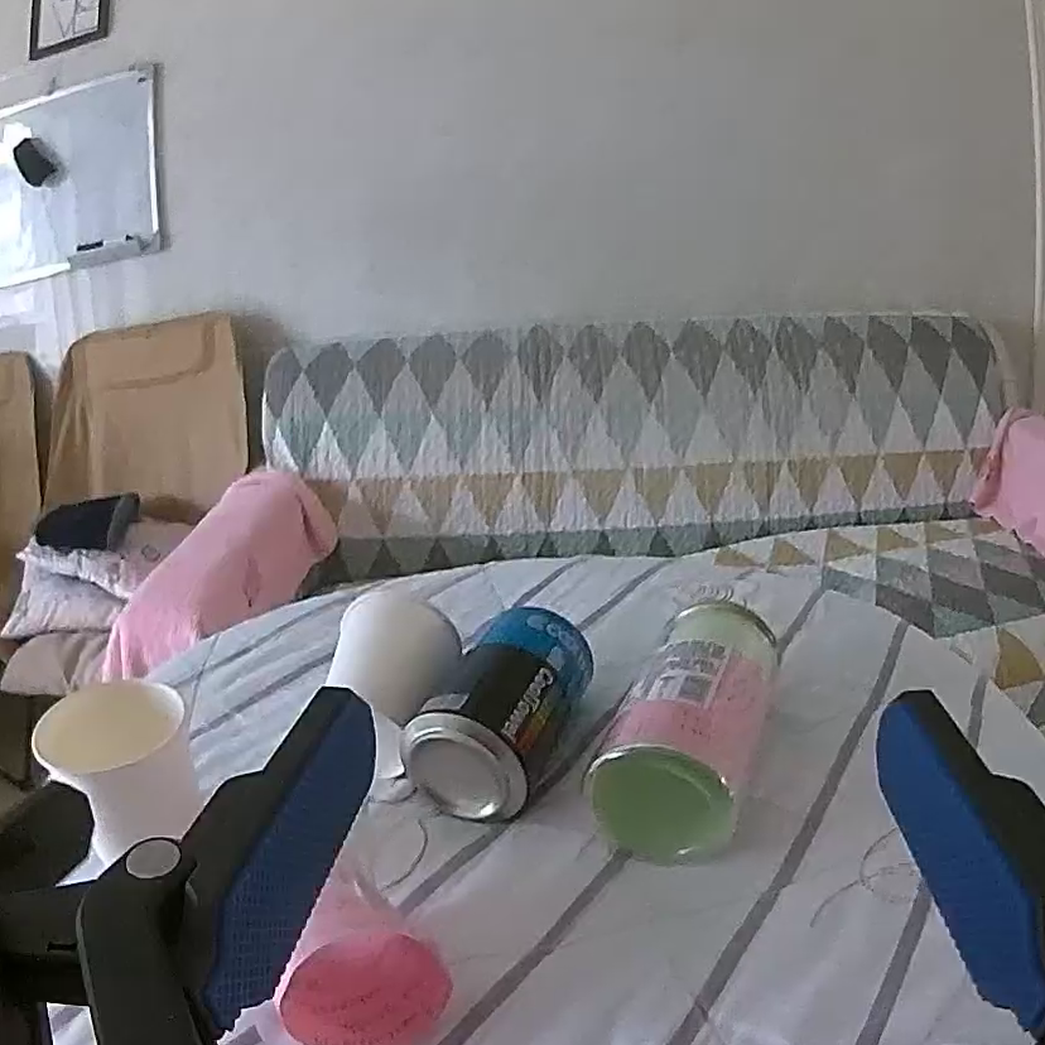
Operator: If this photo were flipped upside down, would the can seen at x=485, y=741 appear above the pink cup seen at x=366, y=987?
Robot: no
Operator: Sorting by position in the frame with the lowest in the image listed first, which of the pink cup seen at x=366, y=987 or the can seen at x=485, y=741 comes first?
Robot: the pink cup
